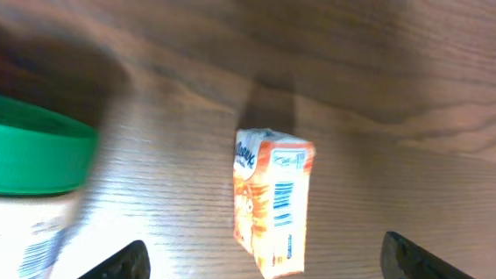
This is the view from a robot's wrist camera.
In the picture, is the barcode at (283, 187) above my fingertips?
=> Yes.
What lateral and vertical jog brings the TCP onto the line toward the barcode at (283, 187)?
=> You'd go 0.5 inches right and 0.0 inches up.
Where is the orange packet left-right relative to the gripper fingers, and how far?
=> 0.3 inches right to line up with the orange packet.
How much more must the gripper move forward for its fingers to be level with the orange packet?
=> 1.9 inches ahead.
